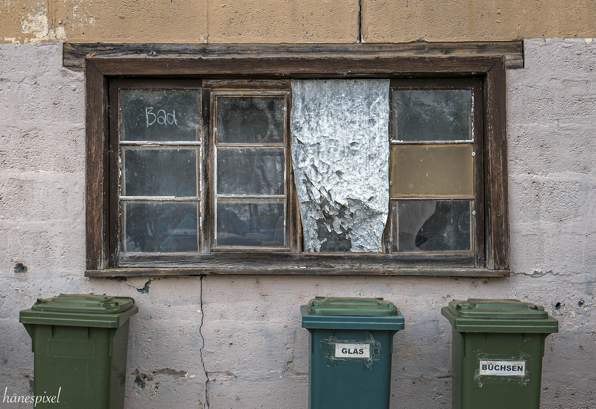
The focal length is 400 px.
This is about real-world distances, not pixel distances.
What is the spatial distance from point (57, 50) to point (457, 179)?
10.1 ft

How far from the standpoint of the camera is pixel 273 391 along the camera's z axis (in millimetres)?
2924

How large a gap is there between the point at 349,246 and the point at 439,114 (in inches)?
47.3

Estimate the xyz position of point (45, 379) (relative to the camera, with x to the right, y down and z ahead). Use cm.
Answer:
(-150, 103, 239)

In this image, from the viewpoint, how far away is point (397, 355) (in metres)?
2.91

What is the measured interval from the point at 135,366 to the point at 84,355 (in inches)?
24.1

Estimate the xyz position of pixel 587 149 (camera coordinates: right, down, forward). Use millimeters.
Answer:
(2069, -394, 2883)

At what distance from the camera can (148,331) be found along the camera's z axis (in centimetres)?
293

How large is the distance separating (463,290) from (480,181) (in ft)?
2.66

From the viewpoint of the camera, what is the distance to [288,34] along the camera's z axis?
2938mm

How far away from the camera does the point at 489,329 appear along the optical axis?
225 cm

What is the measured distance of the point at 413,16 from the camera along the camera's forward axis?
9.59ft

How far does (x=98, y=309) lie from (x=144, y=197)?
0.94m

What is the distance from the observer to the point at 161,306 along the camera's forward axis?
294 centimetres

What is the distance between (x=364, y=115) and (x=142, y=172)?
1725 mm

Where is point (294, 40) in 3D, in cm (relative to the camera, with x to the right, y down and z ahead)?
(-2, -119, 294)

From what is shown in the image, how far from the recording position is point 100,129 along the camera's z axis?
9.61ft

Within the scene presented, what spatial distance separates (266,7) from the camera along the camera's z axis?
294 cm
